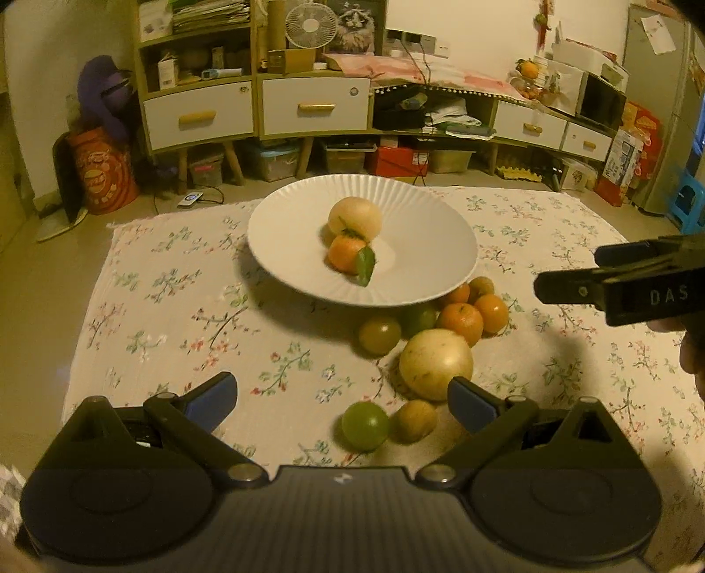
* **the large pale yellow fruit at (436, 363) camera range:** 8 in
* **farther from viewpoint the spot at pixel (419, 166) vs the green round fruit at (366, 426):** The spot at pixel (419, 166)
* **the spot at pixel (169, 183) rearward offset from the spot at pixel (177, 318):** 32 in
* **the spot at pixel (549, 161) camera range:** 53 in
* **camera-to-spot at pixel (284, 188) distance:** 13 in
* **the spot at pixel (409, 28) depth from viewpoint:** 40 in
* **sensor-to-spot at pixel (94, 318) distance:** 9 in
